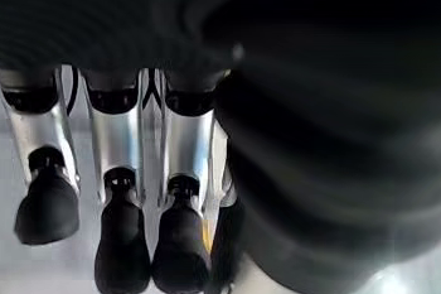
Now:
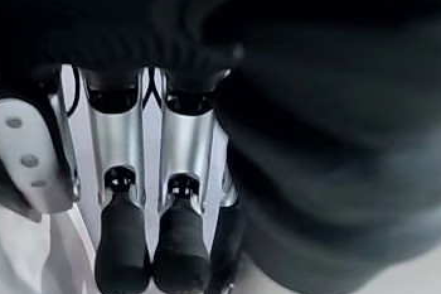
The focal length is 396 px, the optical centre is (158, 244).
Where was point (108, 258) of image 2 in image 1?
on the gripper
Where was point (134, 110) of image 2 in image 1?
on the gripper
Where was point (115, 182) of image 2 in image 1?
on the gripper
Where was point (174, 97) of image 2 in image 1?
on the gripper
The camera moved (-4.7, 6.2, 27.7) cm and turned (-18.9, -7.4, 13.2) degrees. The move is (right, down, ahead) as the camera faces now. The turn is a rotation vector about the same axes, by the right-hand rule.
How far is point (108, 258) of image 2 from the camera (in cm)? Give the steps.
In image 1: it moves with the camera, so can't triangulate
Depth ≈ 12.5 cm
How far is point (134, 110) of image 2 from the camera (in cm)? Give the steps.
In image 1: it moves with the camera, so can't triangulate
Depth ≈ 12.2 cm
